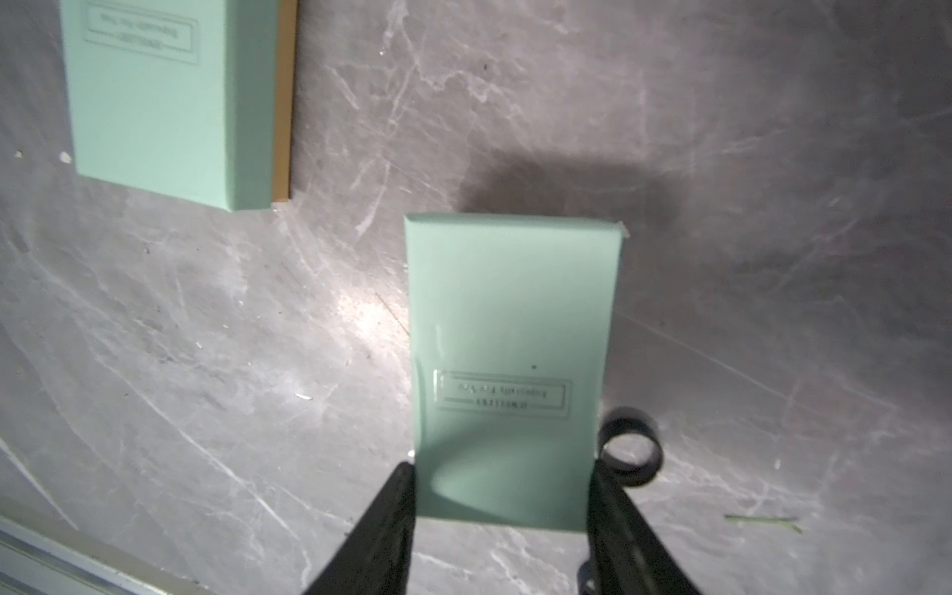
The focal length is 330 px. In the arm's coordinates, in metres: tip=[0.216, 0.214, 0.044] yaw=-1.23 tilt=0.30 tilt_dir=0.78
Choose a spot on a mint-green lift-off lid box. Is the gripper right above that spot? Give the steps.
Mint-green lift-off lid box: pixel (180, 71)
Going straight down, the gripper lands at: (492, 481)
Error right in the image ≈ -0.084 m
Error up in the image ≈ 0.104 m
Image right, in the arm's axes = (cos(yaw), sin(yaw)) = (cos(-1.23), sin(-1.23)) = (0.334, -0.942)
Image up, in the arm's axes = (-sin(yaw), cos(yaw)) = (0.942, 0.334)
Move = error right · image right + error up · image up = -0.084 · (0.334, -0.942) + 0.104 · (0.942, 0.334) = (0.070, 0.114) m
Goal = tip + move = (0.216, 0.214) + (0.070, 0.114) = (0.286, 0.328) m
Distance to move = √(0.070² + 0.114²) = 0.134 m
Lined up (within 0.02 m)? 0.134 ≥ 0.02, so no
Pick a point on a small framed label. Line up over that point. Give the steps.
Small framed label: pixel (487, 393)
Going straight down, the gripper lands at: (492, 481)
Error right in the image ≈ 0.001 m
Error up in the image ≈ 0.032 m
Image right, in the arm's axes = (cos(yaw), sin(yaw)) = (cos(-1.23), sin(-1.23)) = (0.334, -0.942)
Image up, in the arm's axes = (-sin(yaw), cos(yaw)) = (0.942, 0.334)
Move = error right · image right + error up · image up = 0.001 · (0.334, -0.942) + 0.032 · (0.942, 0.334) = (0.030, 0.010) m
Goal = tip + move = (0.216, 0.214) + (0.030, 0.010) = (0.246, 0.224) m
Distance to move = √(0.030² + 0.010²) = 0.032 m
Lined up already (within 0.02 m)? 0.032 ≥ 0.02, so no
